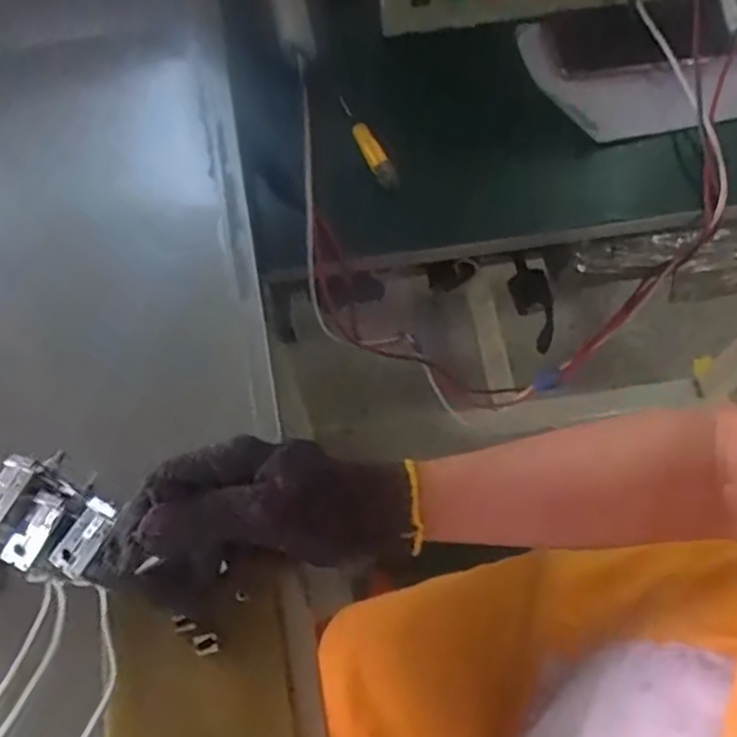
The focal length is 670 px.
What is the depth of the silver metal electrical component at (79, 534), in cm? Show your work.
Opposite edges: (104, 501), (61, 573)
Physical size parallel to the image plane: about 4.4 cm
Size in the image = sqrt((104 - 61)^2 + (573 - 501)^2) = 84 px
Distance from the camera = focal length * physical size / size in the image = 670 * 4.4 / 84 = 35.1 cm
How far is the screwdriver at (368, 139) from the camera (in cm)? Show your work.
Opposite edges: (340, 95), (393, 188)
Physical size parallel to the image plane: about 8.9 cm
Size in the image = sqrt((393 - 340)^2 + (188 - 95)^2) = 107 px
Distance from the camera = focal length * physical size / size in the image = 670 * 8.9 / 107 = 55.7 cm
